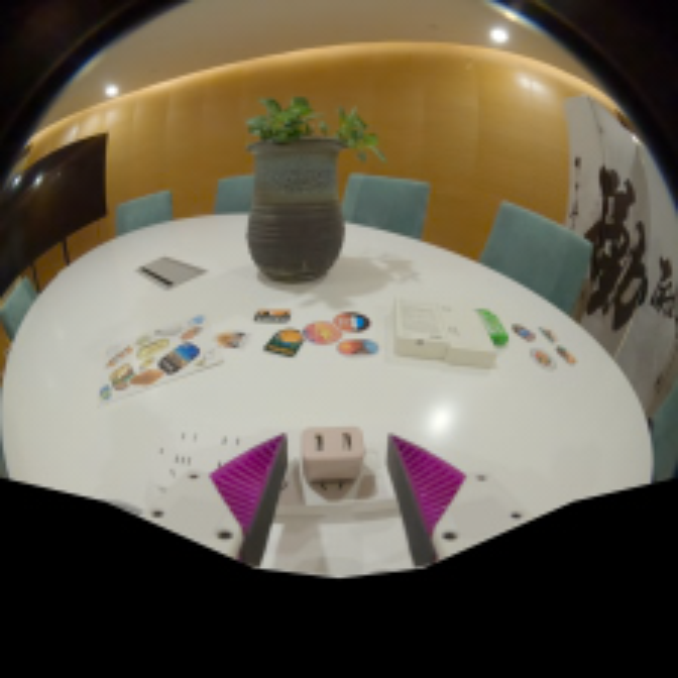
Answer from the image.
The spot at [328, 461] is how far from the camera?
6.0 inches
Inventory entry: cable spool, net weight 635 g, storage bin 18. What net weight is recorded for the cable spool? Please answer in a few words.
635 g
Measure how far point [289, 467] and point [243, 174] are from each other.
131.0 inches
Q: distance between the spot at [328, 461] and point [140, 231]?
72.9 inches
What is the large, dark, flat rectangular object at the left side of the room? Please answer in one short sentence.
It is a display screen.
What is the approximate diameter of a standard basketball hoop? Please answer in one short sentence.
A standard basketball hoop is approximately 46 centimetres (18 inches) in diameter.
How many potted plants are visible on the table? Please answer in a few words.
One potted plant
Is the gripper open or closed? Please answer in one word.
Open
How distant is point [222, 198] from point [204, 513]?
73.0 inches
